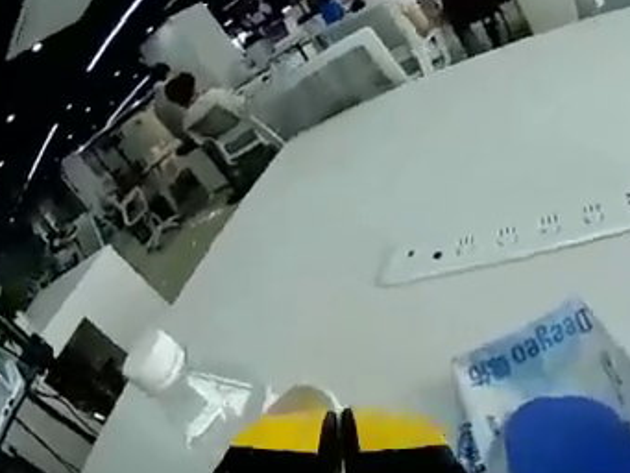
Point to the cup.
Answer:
(298,396)

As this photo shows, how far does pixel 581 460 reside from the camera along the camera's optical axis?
0.530 ft

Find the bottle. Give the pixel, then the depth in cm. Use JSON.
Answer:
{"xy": [205, 398], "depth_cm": 20.1}

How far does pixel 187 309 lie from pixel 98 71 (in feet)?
19.125

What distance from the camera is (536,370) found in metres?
0.229

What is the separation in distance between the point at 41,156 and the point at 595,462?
6.645m

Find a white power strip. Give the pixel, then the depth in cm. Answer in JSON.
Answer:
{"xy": [529, 233], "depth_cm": 34.8}

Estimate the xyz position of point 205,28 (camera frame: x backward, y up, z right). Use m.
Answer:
(-4.367, 2.659, -1.419)

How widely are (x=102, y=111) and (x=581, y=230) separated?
6.430m

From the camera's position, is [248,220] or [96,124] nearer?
[248,220]

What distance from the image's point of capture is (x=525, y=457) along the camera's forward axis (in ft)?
0.619

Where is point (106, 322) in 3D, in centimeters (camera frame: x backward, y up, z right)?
(-166.5, -41.6, -101.1)

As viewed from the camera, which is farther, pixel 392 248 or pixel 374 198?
pixel 374 198

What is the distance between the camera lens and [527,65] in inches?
23.86

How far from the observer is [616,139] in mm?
350

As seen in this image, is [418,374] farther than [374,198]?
No

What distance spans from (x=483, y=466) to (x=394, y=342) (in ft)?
0.533

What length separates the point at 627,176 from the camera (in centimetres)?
30.6

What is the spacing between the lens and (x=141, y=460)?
429 mm

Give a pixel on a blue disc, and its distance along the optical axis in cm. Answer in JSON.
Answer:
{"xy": [564, 449], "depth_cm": 17.4}

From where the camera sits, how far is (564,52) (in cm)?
56.4
